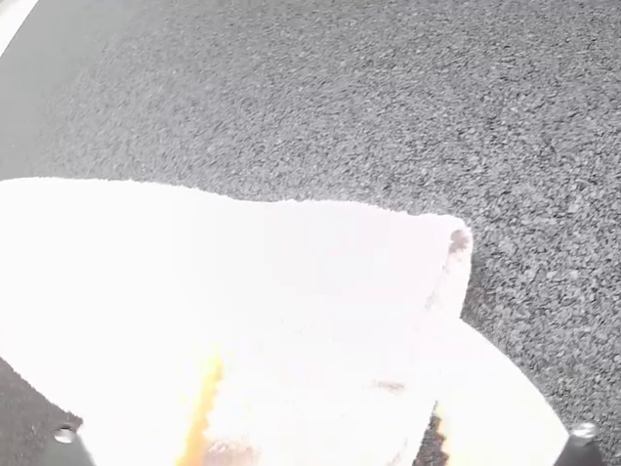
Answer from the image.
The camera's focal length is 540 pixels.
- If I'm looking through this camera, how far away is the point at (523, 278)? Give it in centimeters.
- Approx. 14.6 cm
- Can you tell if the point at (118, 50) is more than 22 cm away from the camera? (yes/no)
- Yes
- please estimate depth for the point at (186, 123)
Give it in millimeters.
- Approx. 262 mm
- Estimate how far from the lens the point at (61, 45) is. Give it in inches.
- Approx. 18.1 in
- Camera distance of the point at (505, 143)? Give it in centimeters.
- Approx. 16.7 cm
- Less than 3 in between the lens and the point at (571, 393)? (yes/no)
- No
